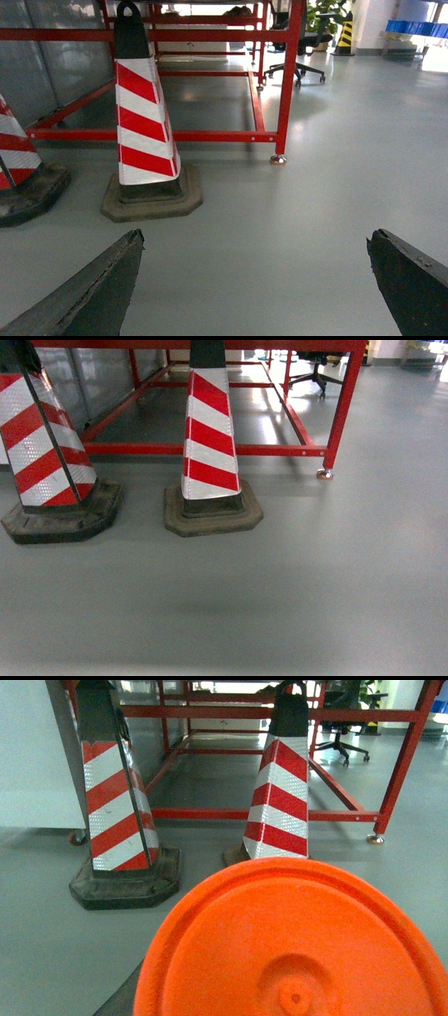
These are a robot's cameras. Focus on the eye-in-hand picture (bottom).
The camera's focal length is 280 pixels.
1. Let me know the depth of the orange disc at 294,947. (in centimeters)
Roughly 8.5 centimeters from the viewpoint.
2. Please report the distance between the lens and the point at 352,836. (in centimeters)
Maybe 141.5 centimeters.
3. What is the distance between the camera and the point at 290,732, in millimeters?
It's roughly 831 millimeters from the lens.
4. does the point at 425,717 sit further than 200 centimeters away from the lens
no
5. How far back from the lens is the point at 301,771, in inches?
34.8 inches or so.
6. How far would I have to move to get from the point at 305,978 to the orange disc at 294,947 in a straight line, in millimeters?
Straight line: 9 millimeters.
